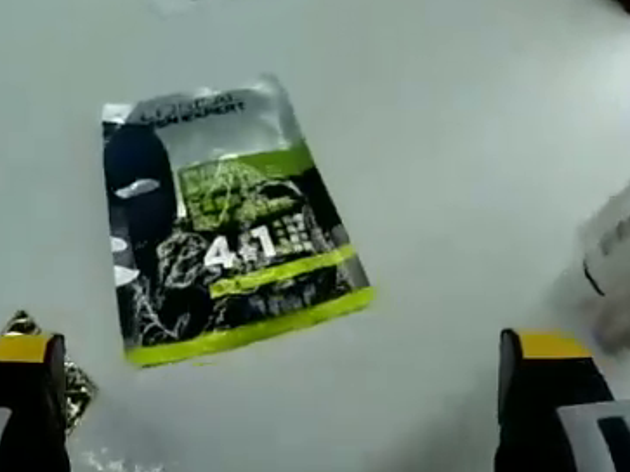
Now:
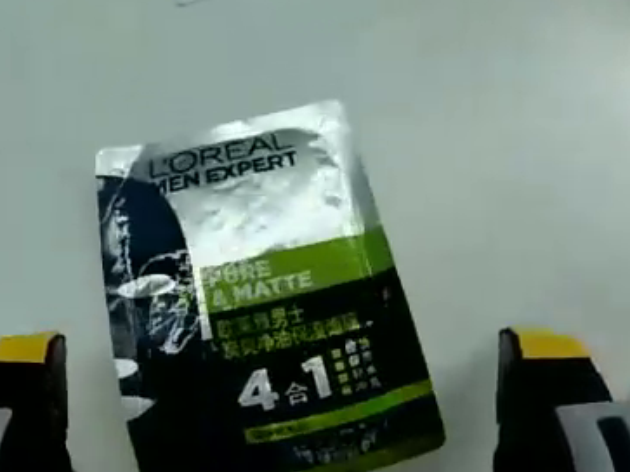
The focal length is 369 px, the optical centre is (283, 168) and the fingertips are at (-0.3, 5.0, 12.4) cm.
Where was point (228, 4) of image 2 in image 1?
[199, 19]
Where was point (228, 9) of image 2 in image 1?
[199, 24]
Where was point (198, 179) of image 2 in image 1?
[177, 120]
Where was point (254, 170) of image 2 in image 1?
[217, 113]
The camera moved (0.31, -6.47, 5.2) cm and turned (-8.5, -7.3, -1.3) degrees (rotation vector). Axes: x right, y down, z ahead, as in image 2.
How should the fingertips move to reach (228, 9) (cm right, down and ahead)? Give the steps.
In image 1: (199, 24)
Lens distortion: too large to triangulate
Depth by eye ≈ 21.4 cm
Right of the camera ≈ -3.5 cm
Down from the camera ≈ -9.9 cm
From the fingertips = (right, down, depth) − fingertips = (-3.5, -9.9, 21.4) − (-0.3, 5.0, 12.4) = (-3.2, -14.9, 9.0) cm
Between the fingers? no
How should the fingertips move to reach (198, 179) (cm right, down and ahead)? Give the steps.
In image 1: (177, 120)
Lens distortion: small
Corrected for the turn = (177, 120) rotated by (8.5, 7.3, 1.3) degrees = (226, 63)
Disparity in y = 63 − 179 = -116 px
Pixels from centre = 63 − 168 = -105 px
Depth = (focal length × move down − pixels from centre × move ahead) / disparity = (369 × (-6.47) − (-105) × 5.2) / (-116) = (-2387.43 − (-546)) / (-116) = -1841.43 / (-116) = 15.9 cm
Right of the camera = (x − centre x) × depth / focal length = (198 − 283) × 15.9 / 369 = -3.7 cm
Down from the camera = (y − centre y) × depth / focal length = (179 − 168) × 15.9 / 369 = 0.5 cm
From the fingertips = (right, down, depth) − fingertips = (-3.7, 0.5, 15.9) − (-0.3, 5.0, 12.4) = (-3.4, -4.5, 3.5) cm
Between the fingers? no
